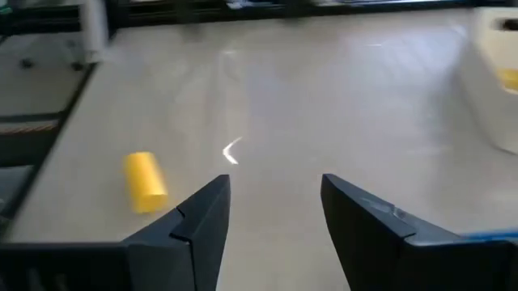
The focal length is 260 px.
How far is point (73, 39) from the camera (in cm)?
50.0
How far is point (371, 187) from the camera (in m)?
0.282
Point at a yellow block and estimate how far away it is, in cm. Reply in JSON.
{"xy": [144, 178], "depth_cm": 26.9}
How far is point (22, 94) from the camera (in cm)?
40.5
